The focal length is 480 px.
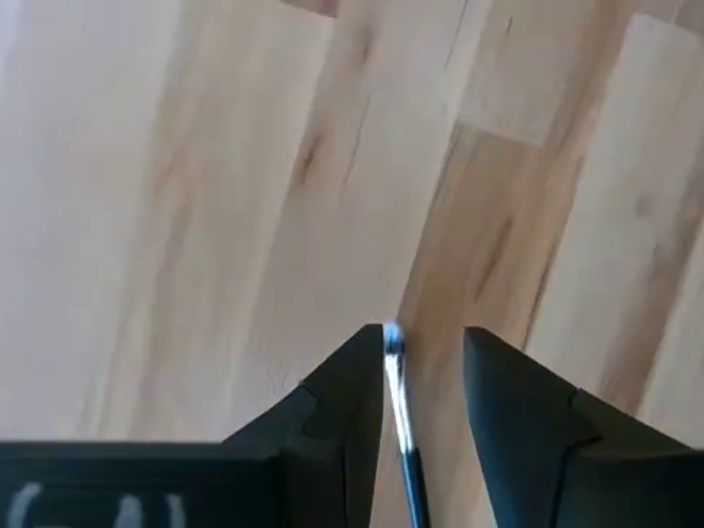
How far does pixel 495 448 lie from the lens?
0.083 metres

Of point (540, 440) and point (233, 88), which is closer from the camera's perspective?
point (540, 440)

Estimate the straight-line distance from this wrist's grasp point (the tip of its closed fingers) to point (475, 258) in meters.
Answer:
0.049

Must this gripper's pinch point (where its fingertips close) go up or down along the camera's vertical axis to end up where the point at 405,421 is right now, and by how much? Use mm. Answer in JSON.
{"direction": "down", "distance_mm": 30}

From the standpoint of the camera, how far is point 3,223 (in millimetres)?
149

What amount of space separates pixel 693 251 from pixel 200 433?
0.169m

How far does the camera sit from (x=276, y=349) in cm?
15.0

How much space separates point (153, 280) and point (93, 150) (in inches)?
1.66

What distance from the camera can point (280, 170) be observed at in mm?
146

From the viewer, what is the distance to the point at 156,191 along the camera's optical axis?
0.147m

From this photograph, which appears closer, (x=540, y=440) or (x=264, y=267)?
(x=540, y=440)

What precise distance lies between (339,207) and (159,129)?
58 millimetres

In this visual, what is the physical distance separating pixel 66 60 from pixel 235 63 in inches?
1.91

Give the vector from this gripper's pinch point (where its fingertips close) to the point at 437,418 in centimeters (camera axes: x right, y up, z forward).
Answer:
(0.9, -3.0, 4.3)

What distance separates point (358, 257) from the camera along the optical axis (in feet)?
0.485

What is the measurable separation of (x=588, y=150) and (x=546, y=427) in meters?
0.110

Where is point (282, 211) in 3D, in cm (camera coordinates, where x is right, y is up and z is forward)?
(-2.1, 1.6, 14.7)

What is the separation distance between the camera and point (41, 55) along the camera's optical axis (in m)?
0.145

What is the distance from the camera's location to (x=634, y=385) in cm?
14.9

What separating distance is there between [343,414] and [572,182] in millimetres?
116

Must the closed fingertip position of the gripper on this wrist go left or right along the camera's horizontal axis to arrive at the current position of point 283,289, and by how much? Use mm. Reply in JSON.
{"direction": "left", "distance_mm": 40}

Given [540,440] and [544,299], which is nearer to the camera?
[540,440]

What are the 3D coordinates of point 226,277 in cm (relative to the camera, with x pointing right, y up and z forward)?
(-3.8, -0.4, 14.9)

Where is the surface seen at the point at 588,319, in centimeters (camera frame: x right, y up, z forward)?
(7.7, -1.8, 14.8)

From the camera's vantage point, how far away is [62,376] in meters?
0.152
